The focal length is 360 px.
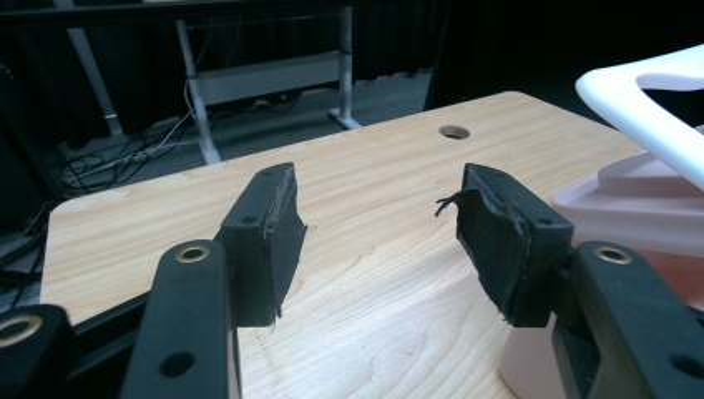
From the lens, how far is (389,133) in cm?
57.5

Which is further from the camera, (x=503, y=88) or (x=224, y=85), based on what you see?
(x=224, y=85)

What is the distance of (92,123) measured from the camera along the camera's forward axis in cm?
181.3

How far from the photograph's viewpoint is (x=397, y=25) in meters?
2.338

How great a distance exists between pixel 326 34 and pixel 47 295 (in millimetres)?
2106

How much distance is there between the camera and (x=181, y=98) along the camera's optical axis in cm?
198.9

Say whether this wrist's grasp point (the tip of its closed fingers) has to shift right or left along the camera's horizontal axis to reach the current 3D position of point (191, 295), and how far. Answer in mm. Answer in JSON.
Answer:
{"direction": "left", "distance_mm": 38}

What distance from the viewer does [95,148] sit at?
5.904 feet

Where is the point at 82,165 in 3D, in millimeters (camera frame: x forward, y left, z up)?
(1676, 1266, 162)

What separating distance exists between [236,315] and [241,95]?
1.754 meters

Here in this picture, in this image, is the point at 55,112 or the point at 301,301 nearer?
the point at 301,301

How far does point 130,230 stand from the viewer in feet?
1.255

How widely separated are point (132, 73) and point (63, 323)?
212.2 cm

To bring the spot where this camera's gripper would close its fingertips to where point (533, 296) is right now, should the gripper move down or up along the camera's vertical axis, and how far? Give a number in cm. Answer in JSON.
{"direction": "down", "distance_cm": 2.0}

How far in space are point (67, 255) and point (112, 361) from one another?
375 mm

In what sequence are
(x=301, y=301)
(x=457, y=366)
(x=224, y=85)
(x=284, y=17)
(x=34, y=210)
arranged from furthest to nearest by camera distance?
(x=284, y=17) > (x=224, y=85) > (x=34, y=210) > (x=301, y=301) > (x=457, y=366)

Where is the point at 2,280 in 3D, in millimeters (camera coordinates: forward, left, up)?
(1105, 1078, -247)

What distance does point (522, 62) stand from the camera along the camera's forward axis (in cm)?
135.2

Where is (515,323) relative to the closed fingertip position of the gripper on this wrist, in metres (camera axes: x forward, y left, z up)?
(-0.027, -0.029, -0.027)

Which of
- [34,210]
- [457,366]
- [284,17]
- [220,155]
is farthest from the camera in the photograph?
[284,17]

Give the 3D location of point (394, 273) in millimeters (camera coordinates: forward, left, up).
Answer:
(344, -40, -70)

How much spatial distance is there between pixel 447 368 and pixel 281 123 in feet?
6.322

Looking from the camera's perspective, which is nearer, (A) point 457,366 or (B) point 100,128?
(A) point 457,366

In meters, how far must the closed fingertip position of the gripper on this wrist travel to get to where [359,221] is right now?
0.292

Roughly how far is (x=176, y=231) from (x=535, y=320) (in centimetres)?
37.7

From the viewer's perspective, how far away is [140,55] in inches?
69.26

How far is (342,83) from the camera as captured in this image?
1.868 metres
